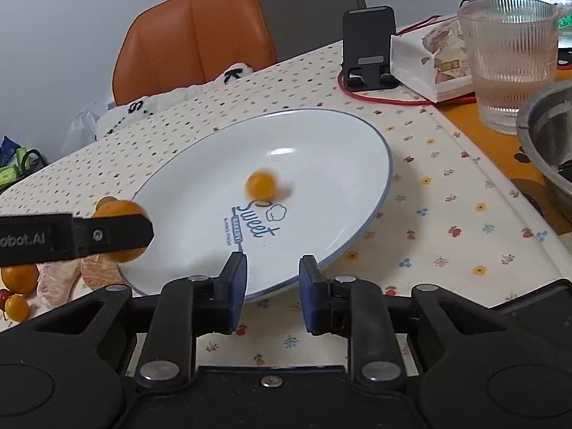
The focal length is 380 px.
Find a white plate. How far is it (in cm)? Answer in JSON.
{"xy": [332, 160], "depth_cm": 29.5}
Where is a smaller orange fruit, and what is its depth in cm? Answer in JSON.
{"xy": [20, 279], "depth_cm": 29.4}
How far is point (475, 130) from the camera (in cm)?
28.9
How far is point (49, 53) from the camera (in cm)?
159.8
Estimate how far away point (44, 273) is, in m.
0.293
